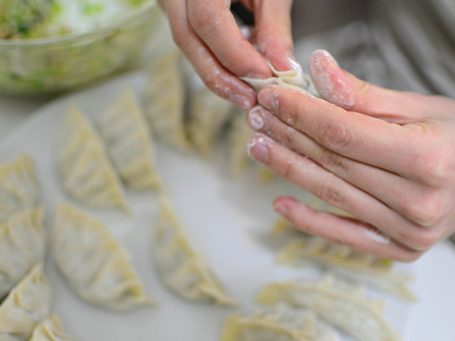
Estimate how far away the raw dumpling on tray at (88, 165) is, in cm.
54.6
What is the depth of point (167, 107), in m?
0.57
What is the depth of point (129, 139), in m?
0.56
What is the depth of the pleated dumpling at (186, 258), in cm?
52.0
